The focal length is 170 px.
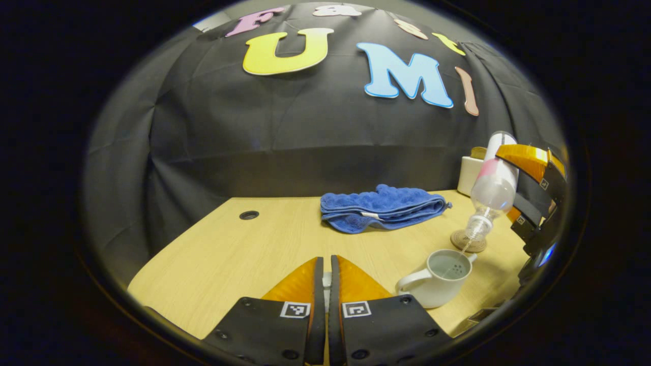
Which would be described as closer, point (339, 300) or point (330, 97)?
point (339, 300)

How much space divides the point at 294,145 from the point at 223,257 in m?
0.397

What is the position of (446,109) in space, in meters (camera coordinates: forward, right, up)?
(0.436, 0.474, 0.349)

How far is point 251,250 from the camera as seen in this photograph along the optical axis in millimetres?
267

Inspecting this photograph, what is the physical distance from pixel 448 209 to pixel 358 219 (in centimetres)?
31.5

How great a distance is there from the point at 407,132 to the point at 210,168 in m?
0.716

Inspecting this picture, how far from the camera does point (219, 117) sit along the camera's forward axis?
0.427 meters

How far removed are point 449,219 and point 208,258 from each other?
1.893 ft

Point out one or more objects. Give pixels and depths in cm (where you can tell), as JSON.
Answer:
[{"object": "white box", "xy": [468, 175]}, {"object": "wooden table", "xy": [229, 264], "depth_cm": 21.7}, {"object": "folded blue towel", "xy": [381, 208], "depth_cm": 38.0}, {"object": "round coaster", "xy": [468, 242]}, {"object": "teapot lid", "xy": [326, 279], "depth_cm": 10.0}, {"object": "bottle", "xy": [491, 185]}]

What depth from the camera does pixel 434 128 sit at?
1.528 feet

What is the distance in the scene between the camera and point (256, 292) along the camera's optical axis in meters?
0.169

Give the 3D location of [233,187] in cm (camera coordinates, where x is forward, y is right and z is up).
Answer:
(52.6, -33.5, 0.1)

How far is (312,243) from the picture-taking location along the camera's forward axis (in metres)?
0.303

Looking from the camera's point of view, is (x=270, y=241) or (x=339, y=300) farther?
(x=270, y=241)

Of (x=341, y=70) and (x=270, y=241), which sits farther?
(x=341, y=70)

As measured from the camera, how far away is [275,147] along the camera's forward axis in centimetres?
48.0

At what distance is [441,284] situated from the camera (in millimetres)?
102

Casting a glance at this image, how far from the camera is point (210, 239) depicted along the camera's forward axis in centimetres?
28.5
